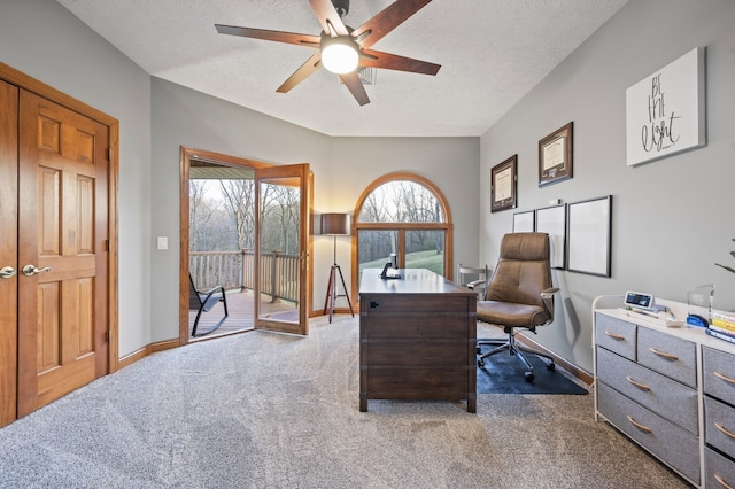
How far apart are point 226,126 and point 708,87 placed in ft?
13.2

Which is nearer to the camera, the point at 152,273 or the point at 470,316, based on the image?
the point at 470,316

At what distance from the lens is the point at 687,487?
4.60ft

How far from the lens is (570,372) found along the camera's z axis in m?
2.65

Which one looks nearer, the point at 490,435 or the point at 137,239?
the point at 490,435

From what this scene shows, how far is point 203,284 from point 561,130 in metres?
6.36

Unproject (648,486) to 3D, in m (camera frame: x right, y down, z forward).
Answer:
(1.30, 1.12, 1.42)

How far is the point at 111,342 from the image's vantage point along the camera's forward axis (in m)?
2.61

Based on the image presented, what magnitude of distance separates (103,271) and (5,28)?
1687 millimetres

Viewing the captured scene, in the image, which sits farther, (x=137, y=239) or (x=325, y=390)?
(x=137, y=239)

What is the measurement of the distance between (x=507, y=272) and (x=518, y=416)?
1467 millimetres

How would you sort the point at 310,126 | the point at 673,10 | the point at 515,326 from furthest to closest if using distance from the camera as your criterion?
1. the point at 310,126
2. the point at 515,326
3. the point at 673,10

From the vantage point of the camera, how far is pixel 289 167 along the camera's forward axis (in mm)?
3789

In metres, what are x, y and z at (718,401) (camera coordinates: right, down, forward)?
(1.42, 0.64, 1.25)

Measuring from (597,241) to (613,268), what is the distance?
0.24 m

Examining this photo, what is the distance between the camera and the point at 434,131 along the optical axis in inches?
180

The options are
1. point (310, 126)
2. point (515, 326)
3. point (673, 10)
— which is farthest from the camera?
point (310, 126)

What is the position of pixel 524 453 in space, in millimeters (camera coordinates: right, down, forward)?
(835, 1116, 1637)

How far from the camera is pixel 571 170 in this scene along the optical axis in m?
2.69

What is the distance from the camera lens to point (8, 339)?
6.24 feet

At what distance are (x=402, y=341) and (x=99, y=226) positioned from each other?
2.60 metres

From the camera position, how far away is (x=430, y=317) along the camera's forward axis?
78.5 inches

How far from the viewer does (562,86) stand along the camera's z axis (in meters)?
2.81
